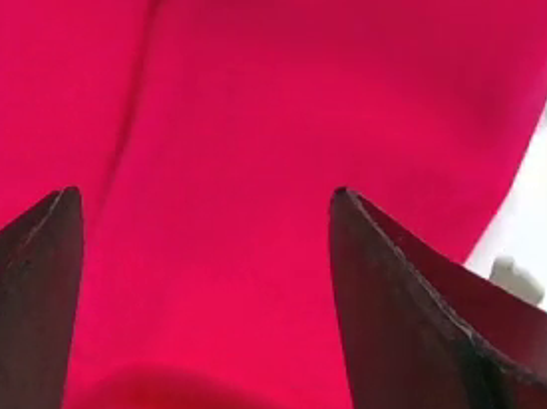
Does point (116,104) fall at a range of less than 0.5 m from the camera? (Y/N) Y
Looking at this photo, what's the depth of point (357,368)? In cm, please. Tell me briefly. The distance between the lens and point (357,368) is 12.5 cm.
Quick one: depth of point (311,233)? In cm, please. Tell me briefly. From the viewpoint of this photo, point (311,233) is 25.1 cm away.
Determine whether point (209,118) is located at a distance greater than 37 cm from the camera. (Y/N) N
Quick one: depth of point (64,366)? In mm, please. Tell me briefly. The range from the camera to point (64,366) is 130 mm.
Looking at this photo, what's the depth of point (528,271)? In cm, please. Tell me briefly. In this image, the depth of point (528,271) is roughly 24.8 cm.
